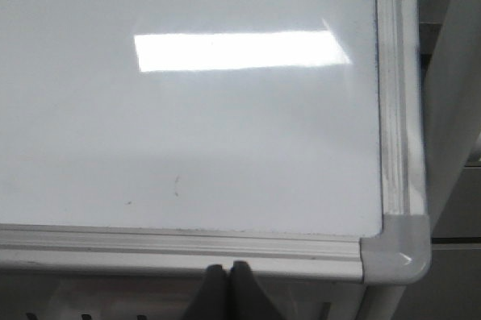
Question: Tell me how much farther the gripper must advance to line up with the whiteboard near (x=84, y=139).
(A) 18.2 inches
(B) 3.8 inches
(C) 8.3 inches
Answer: B

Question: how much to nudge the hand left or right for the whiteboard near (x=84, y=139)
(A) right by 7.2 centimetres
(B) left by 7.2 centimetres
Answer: B

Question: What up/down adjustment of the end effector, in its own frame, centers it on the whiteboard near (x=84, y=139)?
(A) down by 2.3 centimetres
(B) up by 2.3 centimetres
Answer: B

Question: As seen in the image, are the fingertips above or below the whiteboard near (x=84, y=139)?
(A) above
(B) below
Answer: B

